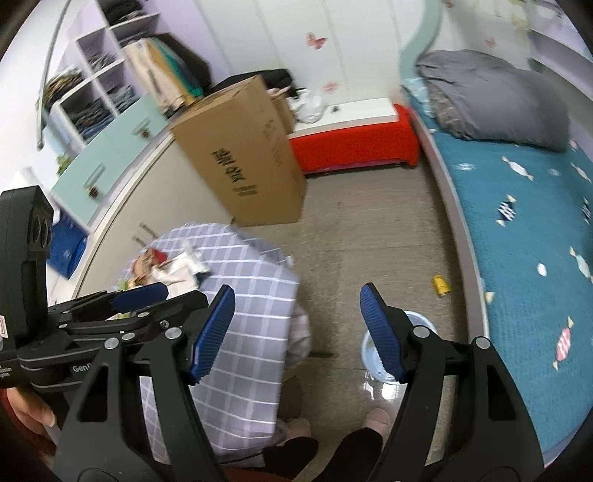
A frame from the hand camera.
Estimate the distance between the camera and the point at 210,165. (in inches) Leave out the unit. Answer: 44.5
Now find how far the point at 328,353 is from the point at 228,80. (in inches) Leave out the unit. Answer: 65.2
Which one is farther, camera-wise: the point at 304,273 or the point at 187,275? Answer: point at 304,273
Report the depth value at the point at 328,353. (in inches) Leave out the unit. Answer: 34.5
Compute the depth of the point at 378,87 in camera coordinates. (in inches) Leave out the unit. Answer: 49.7
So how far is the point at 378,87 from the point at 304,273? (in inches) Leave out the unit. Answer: 50.9
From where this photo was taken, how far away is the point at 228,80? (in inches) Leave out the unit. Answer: 48.1
